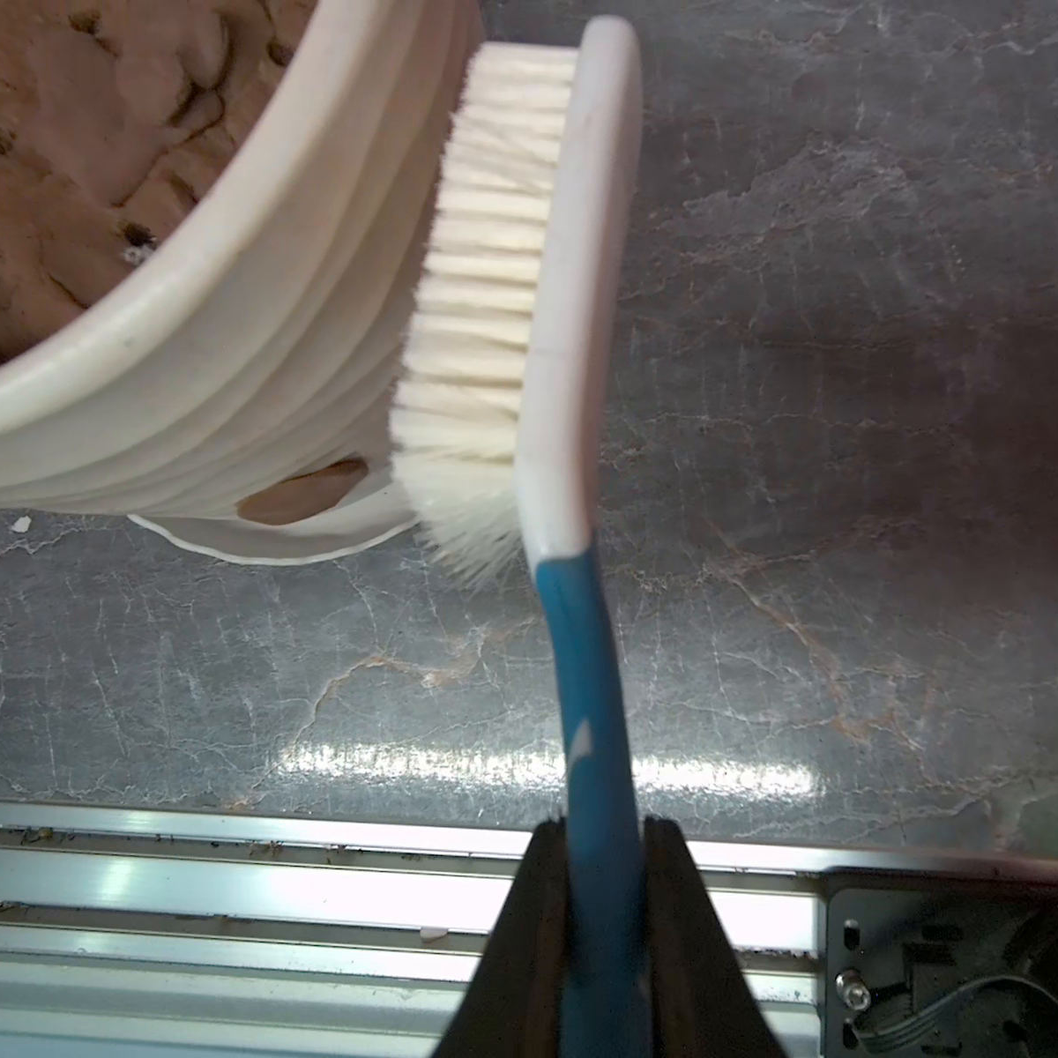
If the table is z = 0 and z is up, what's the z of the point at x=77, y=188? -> 10.9 cm.
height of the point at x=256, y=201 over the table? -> 17.2 cm.
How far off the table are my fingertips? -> 15.6 cm.
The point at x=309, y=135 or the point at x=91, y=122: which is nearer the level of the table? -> The point at x=91, y=122.
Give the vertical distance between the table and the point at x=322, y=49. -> 17.3 cm.
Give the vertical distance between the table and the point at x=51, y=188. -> 11.0 cm.
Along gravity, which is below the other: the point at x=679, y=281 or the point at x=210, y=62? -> The point at x=679, y=281.
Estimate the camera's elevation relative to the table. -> 25.3 cm.
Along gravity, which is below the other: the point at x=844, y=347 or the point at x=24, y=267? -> The point at x=844, y=347.
